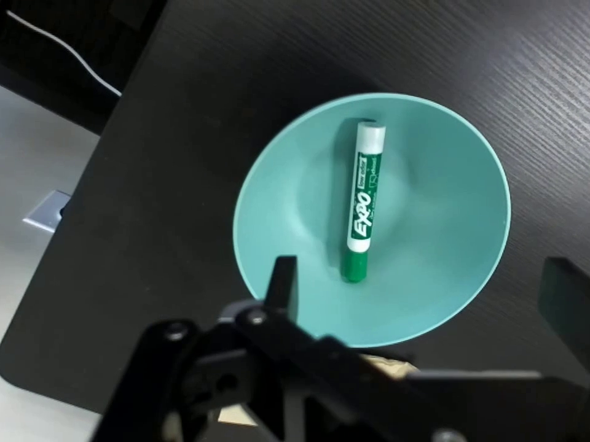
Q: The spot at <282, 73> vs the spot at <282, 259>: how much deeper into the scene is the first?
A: About 6 inches
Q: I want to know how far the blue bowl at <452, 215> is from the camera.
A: About 13 inches
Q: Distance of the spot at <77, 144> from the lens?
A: About 41 inches
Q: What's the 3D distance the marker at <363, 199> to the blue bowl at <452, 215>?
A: About 3 inches
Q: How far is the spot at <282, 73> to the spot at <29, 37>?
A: About 38 inches
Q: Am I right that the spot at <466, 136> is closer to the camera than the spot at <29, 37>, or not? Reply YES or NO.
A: YES
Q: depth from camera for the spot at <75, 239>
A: About 13 inches
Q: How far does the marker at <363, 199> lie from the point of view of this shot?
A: About 12 inches
